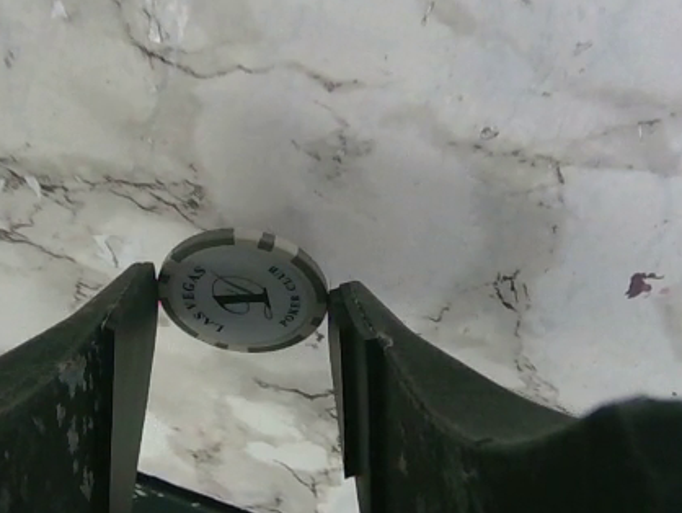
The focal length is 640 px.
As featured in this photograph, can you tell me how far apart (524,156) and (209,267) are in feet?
0.26

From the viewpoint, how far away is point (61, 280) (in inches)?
7.20

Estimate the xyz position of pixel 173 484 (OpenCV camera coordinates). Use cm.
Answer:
(-6.0, 8.2, 23.1)

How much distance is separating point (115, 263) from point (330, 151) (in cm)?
7.2

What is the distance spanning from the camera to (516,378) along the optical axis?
0.20 metres

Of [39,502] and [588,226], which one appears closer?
[39,502]

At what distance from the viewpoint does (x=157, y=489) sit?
0.765ft

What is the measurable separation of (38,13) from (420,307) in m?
0.12

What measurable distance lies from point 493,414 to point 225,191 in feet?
0.35

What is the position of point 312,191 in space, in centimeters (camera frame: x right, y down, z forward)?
(-0.8, -1.7, 16.5)

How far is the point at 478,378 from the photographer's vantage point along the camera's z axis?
0.300ft

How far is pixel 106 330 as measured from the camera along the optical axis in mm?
107

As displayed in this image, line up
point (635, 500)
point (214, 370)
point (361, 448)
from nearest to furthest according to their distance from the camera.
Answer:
1. point (635, 500)
2. point (361, 448)
3. point (214, 370)

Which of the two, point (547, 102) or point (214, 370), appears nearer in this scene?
point (547, 102)

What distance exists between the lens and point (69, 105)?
15.4cm

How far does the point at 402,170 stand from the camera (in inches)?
6.33

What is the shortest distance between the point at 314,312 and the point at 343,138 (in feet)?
0.14

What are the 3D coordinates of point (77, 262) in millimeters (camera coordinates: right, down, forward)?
(-76, 2, 179)

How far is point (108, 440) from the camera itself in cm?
9.7

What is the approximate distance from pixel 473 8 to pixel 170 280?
0.294ft

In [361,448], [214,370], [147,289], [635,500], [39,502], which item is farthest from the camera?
[214,370]

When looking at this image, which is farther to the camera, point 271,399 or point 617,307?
point 271,399

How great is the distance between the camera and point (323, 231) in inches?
6.73
